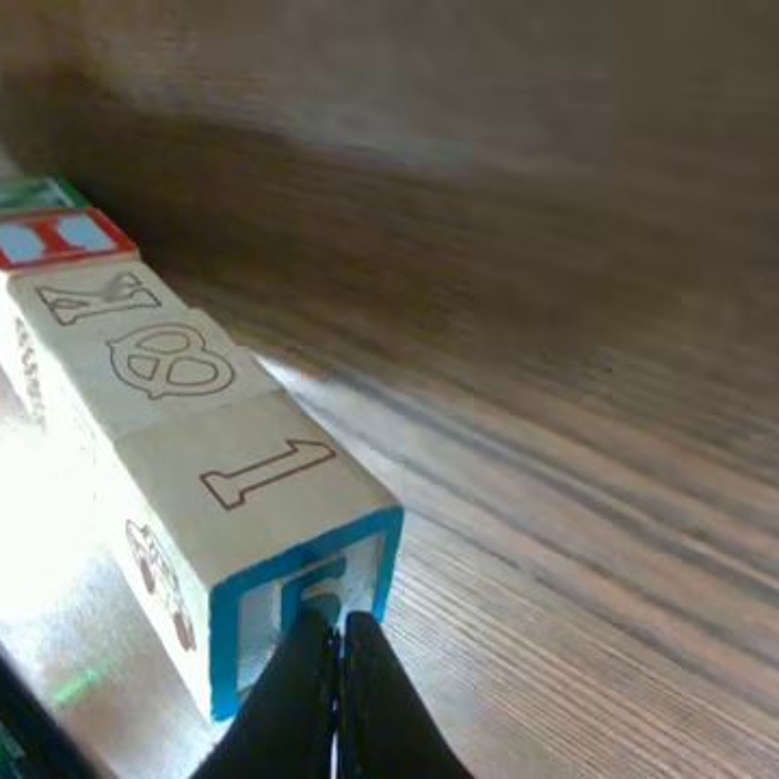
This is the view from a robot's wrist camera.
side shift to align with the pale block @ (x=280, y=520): left by 0.6 centimeters
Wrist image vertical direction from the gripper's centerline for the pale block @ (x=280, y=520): up
